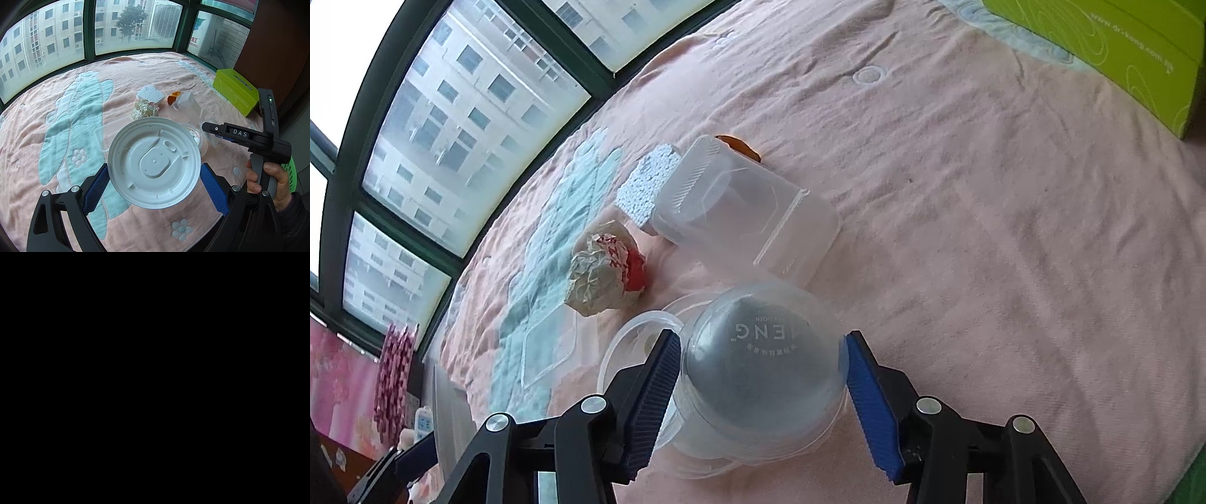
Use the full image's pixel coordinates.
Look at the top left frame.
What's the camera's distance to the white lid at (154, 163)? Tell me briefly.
11.8 cm from the camera.
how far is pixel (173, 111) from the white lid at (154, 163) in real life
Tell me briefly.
Just about 22.1 cm.
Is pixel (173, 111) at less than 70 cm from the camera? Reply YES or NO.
YES.
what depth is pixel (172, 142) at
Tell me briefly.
Looks like 12.6 cm.
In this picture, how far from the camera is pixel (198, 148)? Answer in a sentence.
That's 11.5 cm.
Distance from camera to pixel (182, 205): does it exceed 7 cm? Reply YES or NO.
YES.
